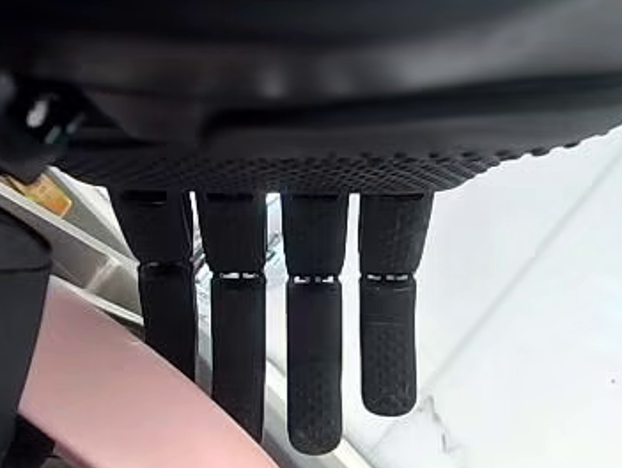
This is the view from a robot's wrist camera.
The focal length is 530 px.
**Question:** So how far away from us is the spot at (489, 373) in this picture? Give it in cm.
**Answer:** 37.5 cm

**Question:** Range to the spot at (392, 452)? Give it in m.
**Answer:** 0.383 m

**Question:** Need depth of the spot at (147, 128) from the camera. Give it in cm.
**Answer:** 6.8 cm

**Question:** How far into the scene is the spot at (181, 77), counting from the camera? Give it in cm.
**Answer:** 5.9 cm

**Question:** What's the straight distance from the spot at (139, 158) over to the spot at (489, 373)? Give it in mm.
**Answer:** 353 mm

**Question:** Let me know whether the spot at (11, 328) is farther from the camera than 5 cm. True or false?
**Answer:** true

